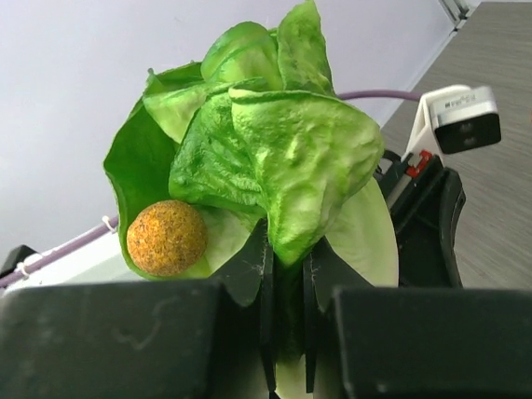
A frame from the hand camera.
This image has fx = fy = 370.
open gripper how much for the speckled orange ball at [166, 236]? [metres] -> Around 0.026 m across.
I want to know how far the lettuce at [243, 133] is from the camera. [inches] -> Maybe 3.9 in.
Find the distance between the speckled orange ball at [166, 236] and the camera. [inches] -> 4.8 in from the camera.
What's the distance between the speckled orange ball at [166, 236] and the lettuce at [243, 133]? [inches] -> Best guess: 1.9 in.
